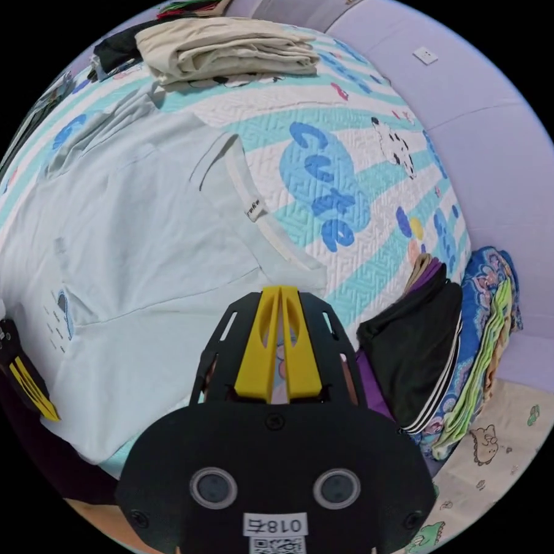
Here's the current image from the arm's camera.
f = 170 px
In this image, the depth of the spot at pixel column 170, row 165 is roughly 6.8 in.
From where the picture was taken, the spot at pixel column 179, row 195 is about 7.0 in away.
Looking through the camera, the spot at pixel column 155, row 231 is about 6.7 in away.
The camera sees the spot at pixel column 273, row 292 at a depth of 4.4 in.
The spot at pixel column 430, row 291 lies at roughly 10.9 in from the camera.
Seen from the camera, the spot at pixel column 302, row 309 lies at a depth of 3.8 in.
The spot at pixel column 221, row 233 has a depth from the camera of 7.8 in.
